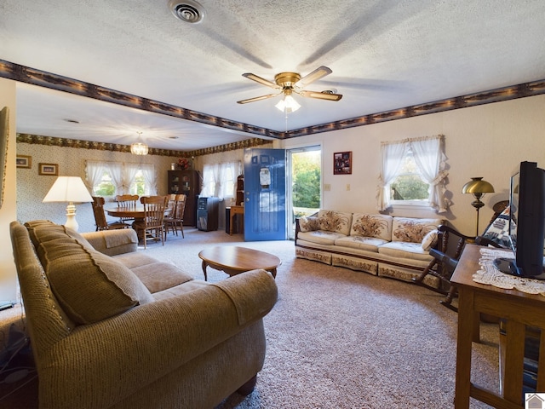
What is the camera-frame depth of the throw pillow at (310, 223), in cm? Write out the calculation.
Opposite edges: (298, 223), (318, 223)
Real size across the view ~ 32.7 cm
Size in pixels = 318 - 298 = 20 px
Focal length ~ 250 px
Distance = focal length * real size / size in pixels = 250 * 32.7 / 20 = 408.8 cm
